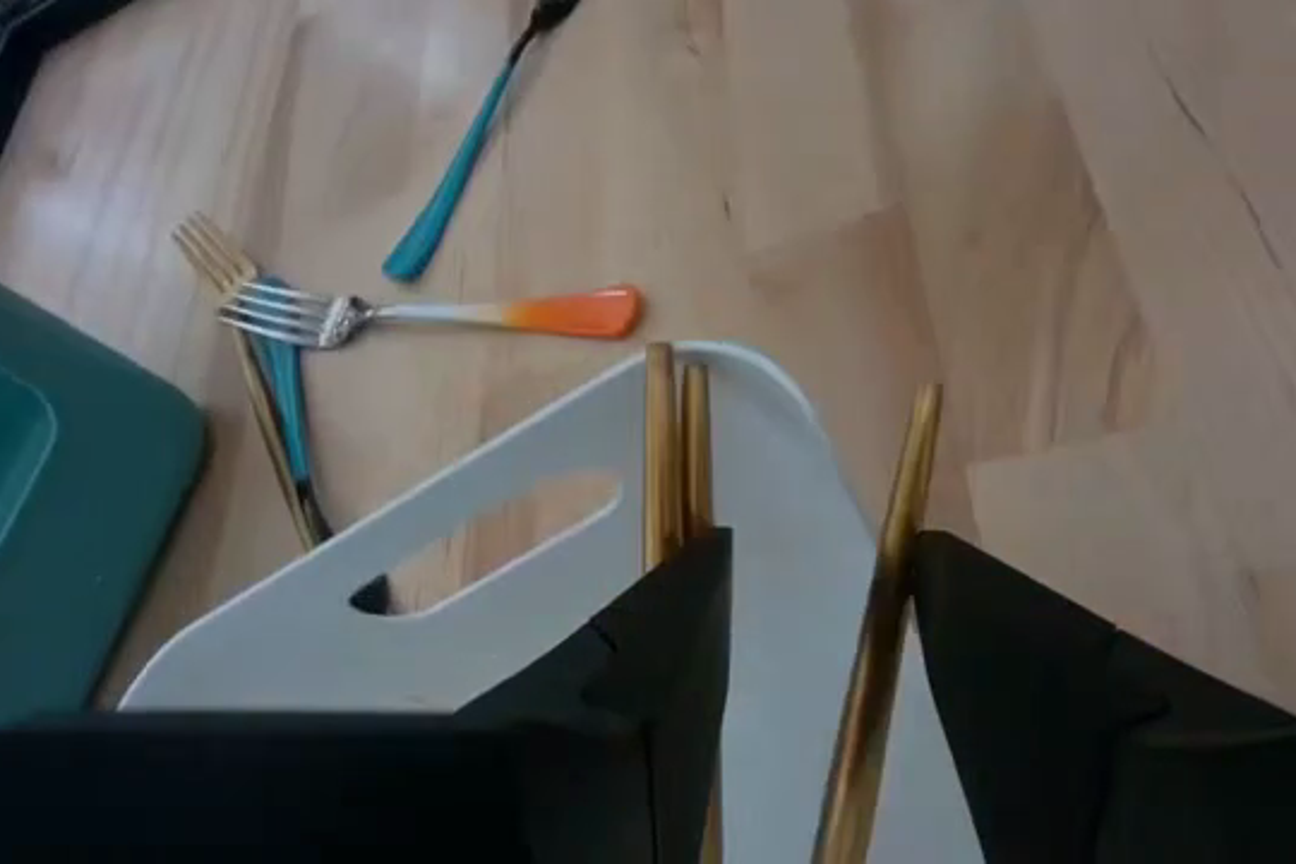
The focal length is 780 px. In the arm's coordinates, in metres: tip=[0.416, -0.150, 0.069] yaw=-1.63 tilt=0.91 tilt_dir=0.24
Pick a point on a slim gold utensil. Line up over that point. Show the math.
Slim gold utensil: pixel (848, 812)
Spot straight below the gripper: (930, 676)
Offset right in the image ≈ -0.005 m
Offset up in the image ≈ -0.029 m
Image right, in the arm's axes = (cos(yaw), sin(yaw)) = (cos(-1.63), sin(-1.63)) = (-0.059, -0.998)
Image up, in the arm's axes = (-sin(yaw), cos(yaw)) = (0.998, -0.059)
Move = offset right × image right + offset up × image up = -0.005 × (-0.059, -0.998) + (-0.029) × (0.998, -0.059) = (-0.029, 0.007) m
Target = tip + move = (0.416, -0.150) + (-0.029, 0.007) = (0.387, -0.143) m
Length of the move = √((-0.029)² + 0.007²) = 0.030 m
Lined up to begin with (within 0.02 m)? 0.030 ≥ 0.02, so no
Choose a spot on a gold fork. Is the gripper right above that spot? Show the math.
Gold fork: pixel (219, 262)
Spot straight below the gripper: (930, 676)
Offset right in the image ≈ -0.285 m
Offset up in the image ≈ 0.192 m
Image right, in the arm's axes = (cos(yaw), sin(yaw)) = (cos(-1.63), sin(-1.63)) = (-0.059, -0.998)
Image up, in the arm's axes = (-sin(yaw), cos(yaw)) = (0.998, -0.059)
Move = offset right × image right + offset up × image up = -0.285 × (-0.059, -0.998) + 0.192 × (0.998, -0.059) = (0.208, 0.273) m
Target = tip + move = (0.416, -0.150) + (0.208, 0.273) = (0.624, 0.123) m
Length of the move = √(0.208² + 0.273²) = 0.343 m
Lined up (within 0.02 m)? 0.343 ≥ 0.02, so no
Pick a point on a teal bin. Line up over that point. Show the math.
Teal bin: pixel (97, 423)
Spot straight below the gripper: (930, 676)
Offset right in the image ≈ -0.249 m
Offset up in the image ≈ 0.087 m
Image right, in the arm's axes = (cos(yaw), sin(yaw)) = (cos(-1.63), sin(-1.63)) = (-0.059, -0.998)
Image up, in the arm's axes = (-sin(yaw), cos(yaw)) = (0.998, -0.059)
Move = offset right × image right + offset up × image up = -0.249 × (-0.059, -0.998) + 0.087 × (0.998, -0.059) = (0.102, 0.243) m
Target = tip + move = (0.416, -0.150) + (0.102, 0.243) = (0.518, 0.093) m
Length of the move = √(0.102² + 0.243²) = 0.264 m
Lined up to begin with (within 0.02 m)? 0.264 ≥ 0.02, so no
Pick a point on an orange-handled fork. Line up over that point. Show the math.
Orange-handled fork: pixel (294, 315)
Spot straight below the gripper: (930, 676)
Offset right in the image ≈ -0.227 m
Offset up in the image ≈ 0.150 m
Image right, in the arm's axes = (cos(yaw), sin(yaw)) = (cos(-1.63), sin(-1.63)) = (-0.059, -0.998)
Image up, in the arm's axes = (-sin(yaw), cos(yaw)) = (0.998, -0.059)
Move = offset right × image right + offset up × image up = -0.227 × (-0.059, -0.998) + 0.150 × (0.998, -0.059) = (0.163, 0.218) m
Target = tip + move = (0.416, -0.150) + (0.163, 0.218) = (0.579, 0.068) m
Length of the move = √(0.163² + 0.218²) = 0.272 m
Lined up to begin with (within 0.02 m)? 0.272 ≥ 0.02, so no
